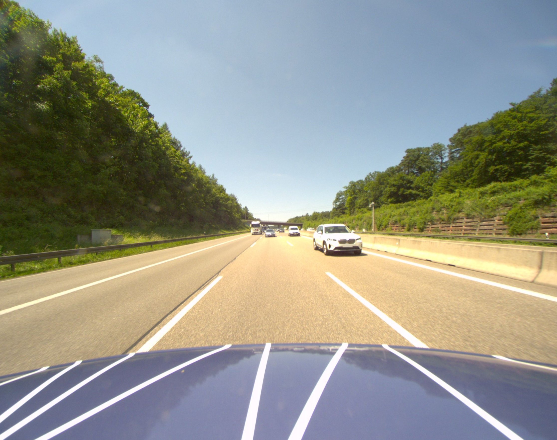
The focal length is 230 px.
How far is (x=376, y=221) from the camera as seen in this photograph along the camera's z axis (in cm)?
6482

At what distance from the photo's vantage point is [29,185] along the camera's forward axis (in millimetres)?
17380

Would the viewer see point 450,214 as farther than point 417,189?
No

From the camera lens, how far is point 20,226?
12.8 metres

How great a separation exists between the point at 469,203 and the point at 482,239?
9.89 meters

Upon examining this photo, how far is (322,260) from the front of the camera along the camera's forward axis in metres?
11.1

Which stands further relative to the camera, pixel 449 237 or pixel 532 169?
pixel 532 169

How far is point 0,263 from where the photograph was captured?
778 centimetres

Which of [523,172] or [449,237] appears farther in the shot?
[523,172]

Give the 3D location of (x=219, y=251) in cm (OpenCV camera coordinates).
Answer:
(-459, 241, 1699)

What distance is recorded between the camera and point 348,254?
13.1m

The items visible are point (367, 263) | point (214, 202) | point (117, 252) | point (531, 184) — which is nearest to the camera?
point (367, 263)

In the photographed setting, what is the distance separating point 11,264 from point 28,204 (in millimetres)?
11893

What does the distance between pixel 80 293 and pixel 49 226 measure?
1277cm

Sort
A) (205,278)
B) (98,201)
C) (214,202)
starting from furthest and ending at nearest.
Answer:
1. (214,202)
2. (98,201)
3. (205,278)

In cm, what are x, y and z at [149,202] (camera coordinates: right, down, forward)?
(-1946, -260, 3323)

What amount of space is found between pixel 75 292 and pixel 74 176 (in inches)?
778

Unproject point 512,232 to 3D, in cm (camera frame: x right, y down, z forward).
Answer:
(2808, 159, 2862)

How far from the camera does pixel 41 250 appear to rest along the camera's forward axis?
11.7 meters

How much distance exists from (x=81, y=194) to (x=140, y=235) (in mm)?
5857

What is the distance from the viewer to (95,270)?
9772 mm

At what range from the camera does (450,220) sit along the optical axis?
3866cm

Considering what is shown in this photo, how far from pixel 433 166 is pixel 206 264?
88560mm
